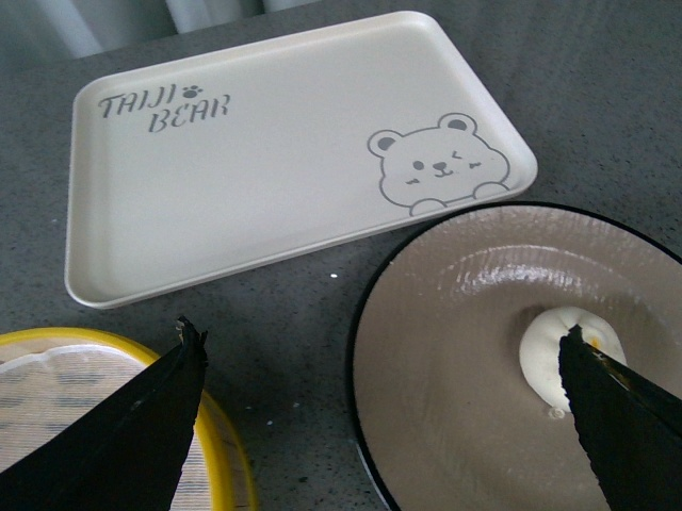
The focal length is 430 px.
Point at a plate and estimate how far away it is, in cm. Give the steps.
Position in the image: (226, 162)
Endpoints: (69, 203), (484, 87)
Span in pixels = √((484 − 69)² + (203 − 87)²) = 431 px
Actual span ≈ 37.4 cm
Depth = focal length × actual span ÷ span in pixels = 430 × 37.4 ÷ 431 = 37.3 cm
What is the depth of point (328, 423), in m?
0.26
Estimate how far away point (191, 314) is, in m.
0.29
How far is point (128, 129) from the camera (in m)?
0.41
